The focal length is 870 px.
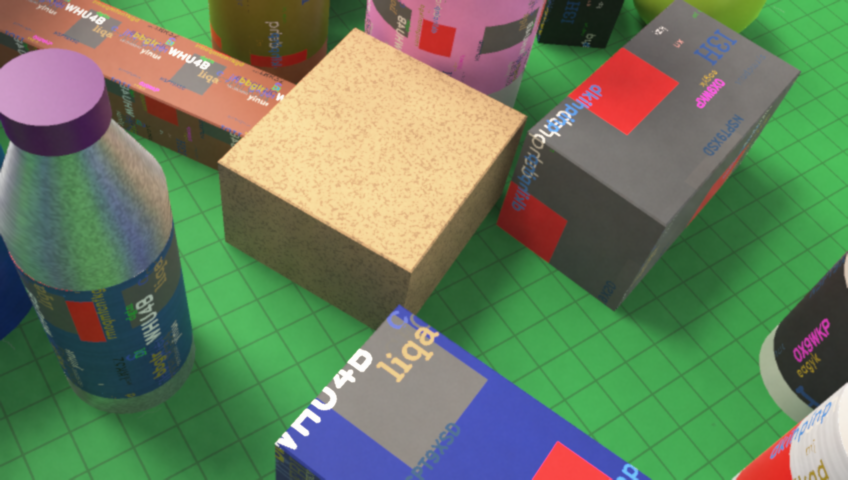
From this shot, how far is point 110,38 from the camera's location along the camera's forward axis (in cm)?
43.5

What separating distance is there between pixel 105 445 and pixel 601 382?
21.7cm

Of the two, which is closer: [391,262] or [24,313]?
[391,262]

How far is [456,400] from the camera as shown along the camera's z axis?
12.34 inches

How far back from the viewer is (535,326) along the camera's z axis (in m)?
0.41

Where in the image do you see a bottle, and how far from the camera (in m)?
(92, 235), 0.268 m

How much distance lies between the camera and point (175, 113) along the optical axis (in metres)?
0.42

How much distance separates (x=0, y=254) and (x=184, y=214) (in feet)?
0.31

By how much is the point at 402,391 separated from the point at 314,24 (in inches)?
8.99

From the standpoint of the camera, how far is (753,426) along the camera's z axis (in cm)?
39.9

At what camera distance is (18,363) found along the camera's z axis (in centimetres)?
37.0

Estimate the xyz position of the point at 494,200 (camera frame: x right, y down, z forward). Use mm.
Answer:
(36, -20, 446)

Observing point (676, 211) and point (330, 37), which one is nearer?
point (676, 211)

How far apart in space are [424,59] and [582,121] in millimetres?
83

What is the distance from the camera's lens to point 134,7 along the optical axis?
501 millimetres

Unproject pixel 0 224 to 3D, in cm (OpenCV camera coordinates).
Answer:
(-13.3, -0.5, 27.3)

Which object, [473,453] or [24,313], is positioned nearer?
[473,453]

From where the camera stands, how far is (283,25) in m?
0.45
